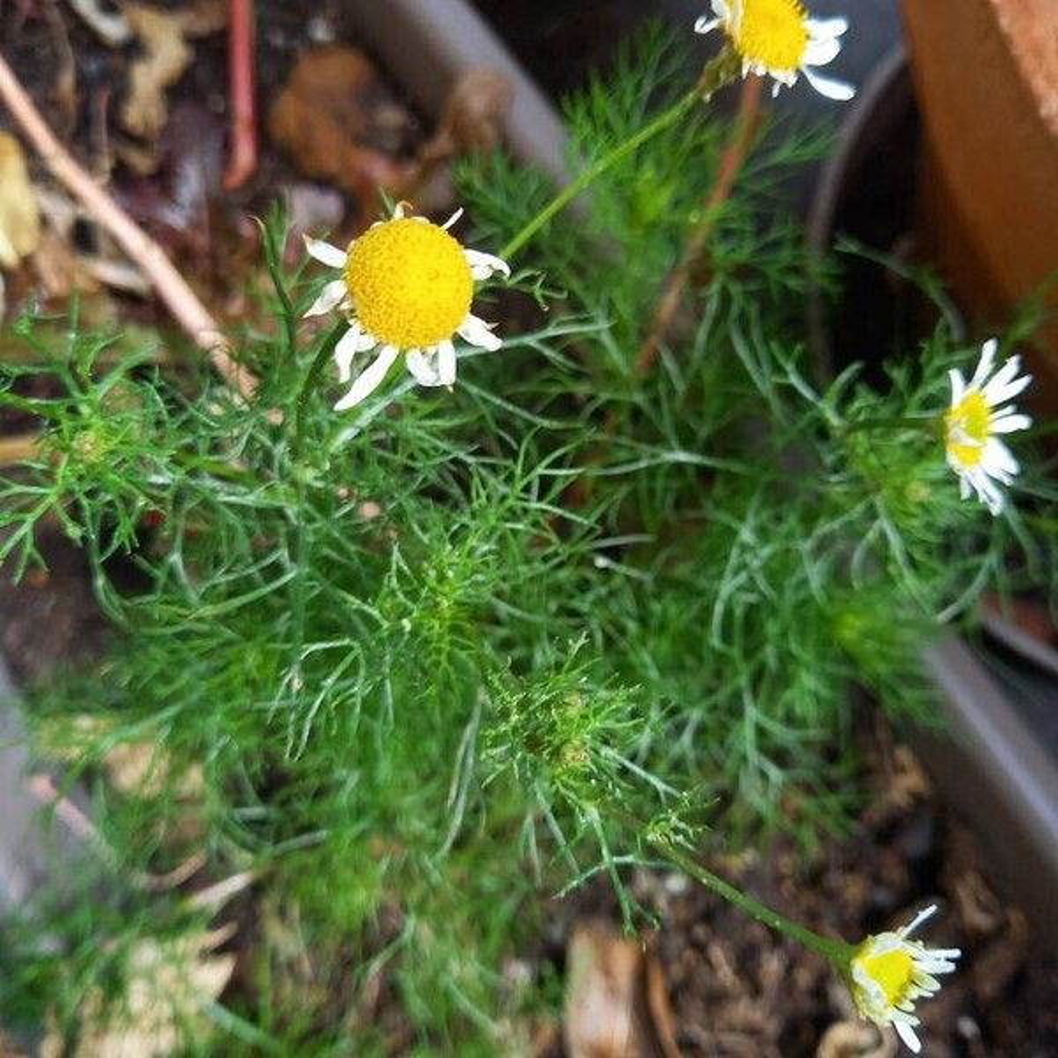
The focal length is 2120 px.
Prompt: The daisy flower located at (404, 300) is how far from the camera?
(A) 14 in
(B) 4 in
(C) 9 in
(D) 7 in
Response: (C) 9 in

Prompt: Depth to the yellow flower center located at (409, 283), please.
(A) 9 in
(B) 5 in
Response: (A) 9 in

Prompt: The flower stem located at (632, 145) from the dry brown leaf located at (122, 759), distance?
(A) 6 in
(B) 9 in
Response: (A) 6 in

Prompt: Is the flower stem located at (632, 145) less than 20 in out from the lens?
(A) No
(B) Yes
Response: (B) Yes

